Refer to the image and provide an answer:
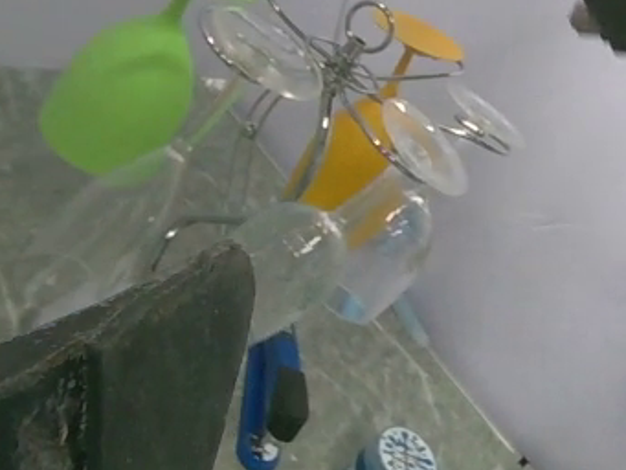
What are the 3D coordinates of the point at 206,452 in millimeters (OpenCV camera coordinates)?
(-16, 34, 137)

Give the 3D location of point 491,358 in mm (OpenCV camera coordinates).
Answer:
(213, 148, 939)

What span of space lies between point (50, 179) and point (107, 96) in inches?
11.87

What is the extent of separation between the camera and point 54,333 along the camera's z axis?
4.32 inches

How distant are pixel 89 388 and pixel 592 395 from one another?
855 millimetres

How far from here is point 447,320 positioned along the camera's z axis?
96.9 cm

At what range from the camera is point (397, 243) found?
1.852ft

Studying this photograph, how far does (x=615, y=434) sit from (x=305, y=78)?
0.623 meters

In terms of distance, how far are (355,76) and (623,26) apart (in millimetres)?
281

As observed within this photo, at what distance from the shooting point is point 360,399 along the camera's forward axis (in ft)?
2.657

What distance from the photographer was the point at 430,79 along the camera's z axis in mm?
541

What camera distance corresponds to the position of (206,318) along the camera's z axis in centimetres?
13.5

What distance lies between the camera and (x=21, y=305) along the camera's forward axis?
68.3 cm

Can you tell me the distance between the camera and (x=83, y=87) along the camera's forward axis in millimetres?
519

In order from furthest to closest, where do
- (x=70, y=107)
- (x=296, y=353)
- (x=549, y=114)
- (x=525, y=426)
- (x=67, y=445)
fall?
(x=525, y=426), (x=549, y=114), (x=296, y=353), (x=70, y=107), (x=67, y=445)

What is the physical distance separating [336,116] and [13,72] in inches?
17.93

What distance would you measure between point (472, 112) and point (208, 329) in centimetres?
41.8

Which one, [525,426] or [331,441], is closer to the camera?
[331,441]

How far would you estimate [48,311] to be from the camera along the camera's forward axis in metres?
0.672

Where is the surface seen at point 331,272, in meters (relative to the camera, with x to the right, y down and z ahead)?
(0.013, 0.022, 0.496)

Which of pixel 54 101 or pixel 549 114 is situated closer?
pixel 54 101

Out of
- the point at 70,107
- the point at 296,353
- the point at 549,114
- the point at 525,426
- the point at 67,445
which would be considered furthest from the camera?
the point at 525,426
